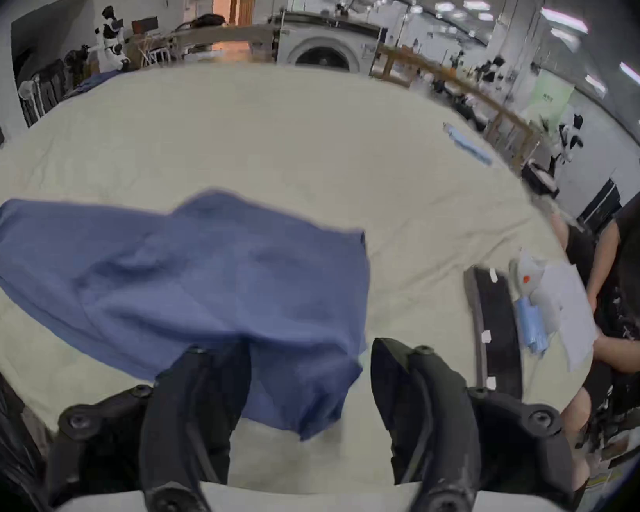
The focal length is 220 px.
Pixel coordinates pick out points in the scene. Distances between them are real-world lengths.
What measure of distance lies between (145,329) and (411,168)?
0.386 meters

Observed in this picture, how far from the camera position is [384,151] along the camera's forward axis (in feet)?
1.071

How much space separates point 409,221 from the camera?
9.62 inches

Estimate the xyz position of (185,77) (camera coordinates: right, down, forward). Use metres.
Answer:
(-0.417, -0.551, 0.450)

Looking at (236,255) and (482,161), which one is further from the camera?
(482,161)

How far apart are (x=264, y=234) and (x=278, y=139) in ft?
0.586

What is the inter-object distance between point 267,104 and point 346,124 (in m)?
0.159

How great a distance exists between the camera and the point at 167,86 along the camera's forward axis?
389mm

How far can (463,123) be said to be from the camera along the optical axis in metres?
0.703

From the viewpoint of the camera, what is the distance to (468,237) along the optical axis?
0.841ft

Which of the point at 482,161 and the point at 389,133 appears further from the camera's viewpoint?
the point at 482,161

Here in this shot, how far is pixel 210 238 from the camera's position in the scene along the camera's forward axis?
0.170 metres

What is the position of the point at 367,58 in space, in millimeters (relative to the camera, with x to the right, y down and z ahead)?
(302, -1178, 962)

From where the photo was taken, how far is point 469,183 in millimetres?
351

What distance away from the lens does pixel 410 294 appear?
0.192 meters

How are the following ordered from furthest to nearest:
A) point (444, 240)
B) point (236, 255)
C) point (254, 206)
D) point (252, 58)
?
point (252, 58), point (444, 240), point (254, 206), point (236, 255)

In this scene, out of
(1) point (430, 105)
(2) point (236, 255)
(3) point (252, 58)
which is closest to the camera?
(2) point (236, 255)

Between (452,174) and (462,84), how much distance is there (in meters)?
1.385

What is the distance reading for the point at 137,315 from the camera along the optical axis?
121mm

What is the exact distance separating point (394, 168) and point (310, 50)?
1281 millimetres

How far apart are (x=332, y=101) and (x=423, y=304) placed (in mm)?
471

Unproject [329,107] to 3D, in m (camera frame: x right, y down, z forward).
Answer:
(0.024, -0.311, 0.398)

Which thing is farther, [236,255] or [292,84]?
[292,84]
